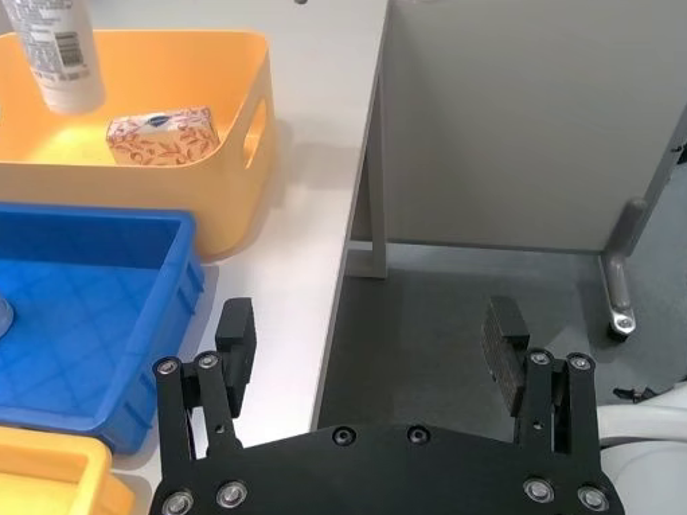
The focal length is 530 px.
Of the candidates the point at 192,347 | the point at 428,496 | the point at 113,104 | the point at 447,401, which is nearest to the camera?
the point at 428,496

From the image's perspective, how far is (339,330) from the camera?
1.220 m

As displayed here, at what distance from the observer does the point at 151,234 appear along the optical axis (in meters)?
0.424

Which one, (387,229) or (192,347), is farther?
(387,229)

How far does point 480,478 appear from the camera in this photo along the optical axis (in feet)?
0.383

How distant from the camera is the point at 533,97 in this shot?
92.8 cm

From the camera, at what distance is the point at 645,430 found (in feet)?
2.268

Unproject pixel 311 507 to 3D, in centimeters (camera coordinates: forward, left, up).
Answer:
(11.2, 0.7, -5.3)

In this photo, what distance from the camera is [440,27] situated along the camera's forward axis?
0.848m

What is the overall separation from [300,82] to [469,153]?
1.616 feet

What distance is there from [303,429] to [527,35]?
0.757m

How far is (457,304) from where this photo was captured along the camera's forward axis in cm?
125.8

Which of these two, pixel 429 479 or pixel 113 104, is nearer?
pixel 429 479

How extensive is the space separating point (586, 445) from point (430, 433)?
42mm

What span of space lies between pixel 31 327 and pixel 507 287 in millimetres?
1082

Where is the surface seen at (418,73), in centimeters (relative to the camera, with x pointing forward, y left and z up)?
(91.0, -13.0, 31.9)

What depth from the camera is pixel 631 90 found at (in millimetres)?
904

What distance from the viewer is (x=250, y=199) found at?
0.473 metres

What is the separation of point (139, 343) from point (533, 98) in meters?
0.829

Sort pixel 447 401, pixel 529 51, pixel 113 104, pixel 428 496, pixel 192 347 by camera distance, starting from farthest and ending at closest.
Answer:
pixel 447 401 → pixel 529 51 → pixel 113 104 → pixel 192 347 → pixel 428 496

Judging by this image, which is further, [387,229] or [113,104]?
[387,229]

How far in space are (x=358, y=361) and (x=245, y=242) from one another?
73.5 centimetres

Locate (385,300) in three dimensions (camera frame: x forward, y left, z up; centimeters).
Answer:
(127.5, -10.1, -10.4)
